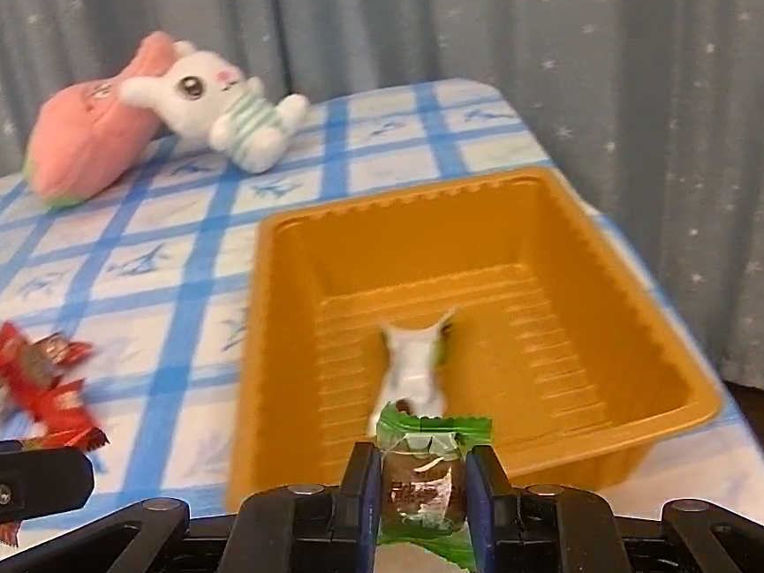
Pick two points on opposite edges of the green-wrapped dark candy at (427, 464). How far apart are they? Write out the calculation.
Real size ≈ 2.9 cm
Edge pixels: (417, 547), (434, 417)
Size in pixels = sqrt((434 - 417)^2 + (547 - 417)^2) = 131 px
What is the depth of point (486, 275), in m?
0.49
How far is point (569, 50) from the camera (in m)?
0.92
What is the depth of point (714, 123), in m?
1.07
